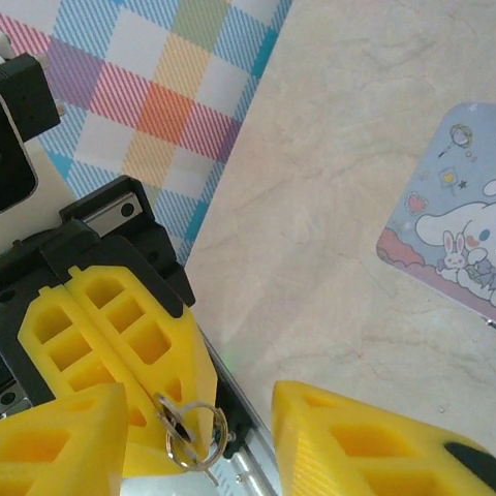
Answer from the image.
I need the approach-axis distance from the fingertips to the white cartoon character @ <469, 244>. 174 mm.
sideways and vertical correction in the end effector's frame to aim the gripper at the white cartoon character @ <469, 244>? 182 mm right, then 42 mm down.
